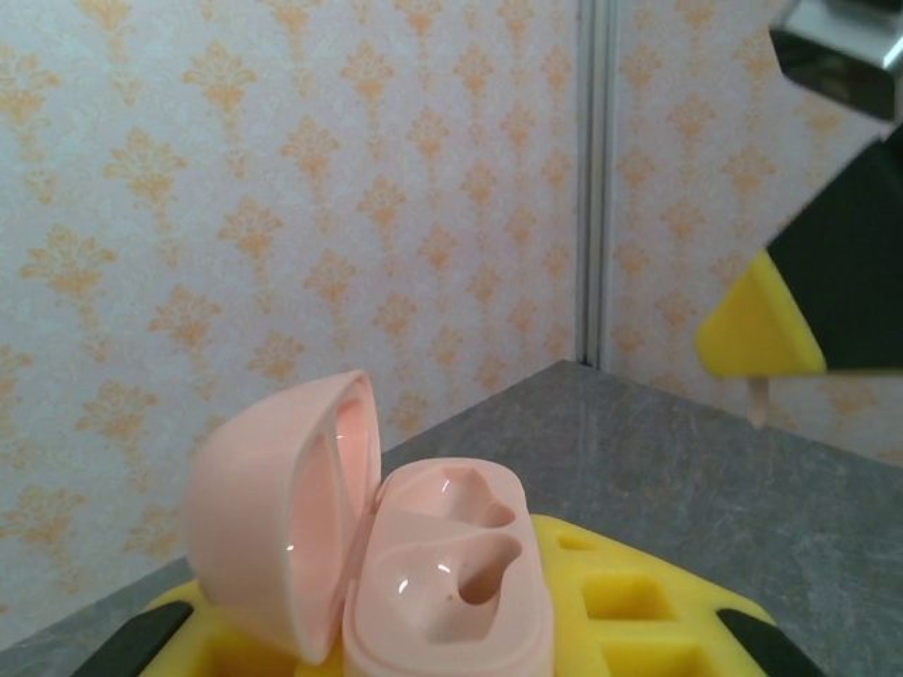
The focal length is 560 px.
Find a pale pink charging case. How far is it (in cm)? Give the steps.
Position in the image: (425, 567)
Endpoints: (186, 523), (531, 523)
Size in the image = 531 - 186 = 345 px
Real size: about 4.1 cm
Distance = focal length * real size / size in the image = 560 * 4.1 / 345 = 6.7 cm
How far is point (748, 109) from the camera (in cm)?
62.0
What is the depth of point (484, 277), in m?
0.706
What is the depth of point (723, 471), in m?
0.574
